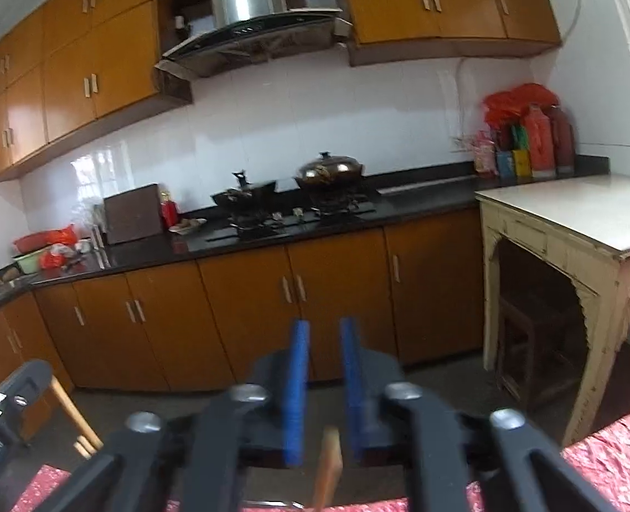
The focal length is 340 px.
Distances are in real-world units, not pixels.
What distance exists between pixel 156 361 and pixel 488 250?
154.0 cm

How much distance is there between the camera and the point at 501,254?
1.153m

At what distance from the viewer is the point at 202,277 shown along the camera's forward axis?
1.316 metres

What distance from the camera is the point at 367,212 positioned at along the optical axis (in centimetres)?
131.7

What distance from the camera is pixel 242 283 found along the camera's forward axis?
1.319 metres

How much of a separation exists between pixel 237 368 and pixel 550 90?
2.186 m

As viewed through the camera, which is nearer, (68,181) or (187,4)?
(187,4)

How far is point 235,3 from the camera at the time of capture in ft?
3.945

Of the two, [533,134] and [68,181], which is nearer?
[533,134]

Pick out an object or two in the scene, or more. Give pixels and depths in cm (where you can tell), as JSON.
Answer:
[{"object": "chopstick", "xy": [325, 481]}, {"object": "cream side table", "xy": [602, 216], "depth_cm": 61.4}]

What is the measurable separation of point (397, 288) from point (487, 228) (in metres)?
0.419

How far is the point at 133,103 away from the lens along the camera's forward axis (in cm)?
131.3

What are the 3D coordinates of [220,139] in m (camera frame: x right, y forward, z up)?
(-0.508, 1.697, 0.620)

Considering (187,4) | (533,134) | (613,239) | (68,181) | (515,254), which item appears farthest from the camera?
(68,181)

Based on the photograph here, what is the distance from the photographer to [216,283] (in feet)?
4.336

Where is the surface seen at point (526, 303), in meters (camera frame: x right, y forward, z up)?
(0.710, 0.979, -0.166)

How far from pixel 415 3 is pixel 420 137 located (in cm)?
71.7

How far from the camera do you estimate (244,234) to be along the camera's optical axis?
4.508 ft
